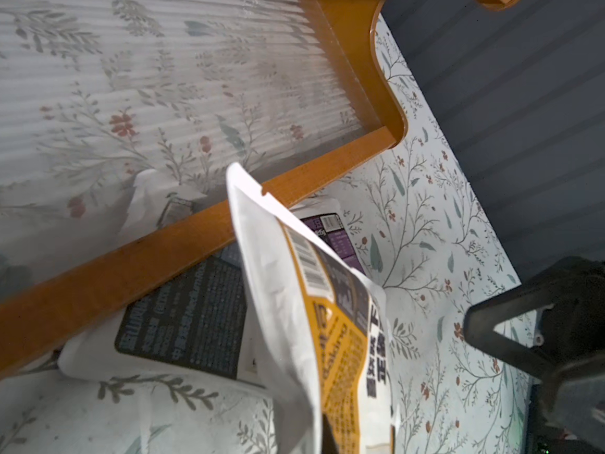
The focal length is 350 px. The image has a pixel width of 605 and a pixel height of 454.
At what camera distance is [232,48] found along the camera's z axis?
0.262m

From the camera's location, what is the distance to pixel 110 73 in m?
0.189

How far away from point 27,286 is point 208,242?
71 millimetres

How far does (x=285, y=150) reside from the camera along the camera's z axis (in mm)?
264

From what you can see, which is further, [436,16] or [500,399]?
[436,16]

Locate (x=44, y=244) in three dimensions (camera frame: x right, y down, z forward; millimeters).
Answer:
(-105, 7, 143)

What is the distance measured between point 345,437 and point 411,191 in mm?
340

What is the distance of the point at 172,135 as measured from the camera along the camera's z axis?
0.664ft

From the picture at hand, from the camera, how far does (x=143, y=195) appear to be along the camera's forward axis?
17.9 cm

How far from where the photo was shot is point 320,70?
33.5 centimetres

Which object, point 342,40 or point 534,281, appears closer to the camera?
point 534,281

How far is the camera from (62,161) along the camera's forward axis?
6.24 inches

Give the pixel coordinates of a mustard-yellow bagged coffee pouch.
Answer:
(325,332)

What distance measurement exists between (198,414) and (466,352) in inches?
11.50

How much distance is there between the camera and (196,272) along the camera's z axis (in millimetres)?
174

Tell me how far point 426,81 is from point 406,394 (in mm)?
493

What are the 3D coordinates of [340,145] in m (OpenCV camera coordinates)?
(0.034, -0.068, 0.315)

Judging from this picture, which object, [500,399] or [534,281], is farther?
[500,399]
